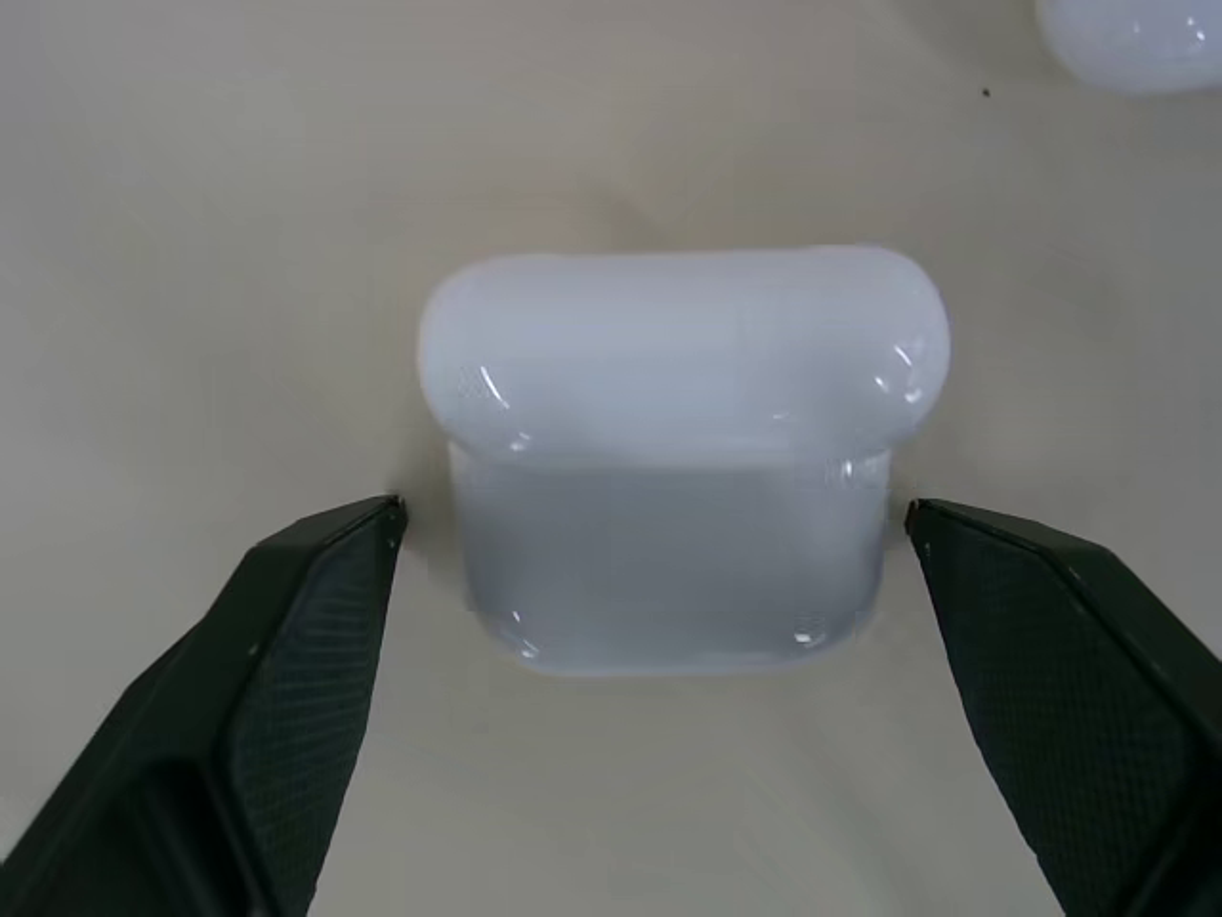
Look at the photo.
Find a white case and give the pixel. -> (678, 461)
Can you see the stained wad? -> no
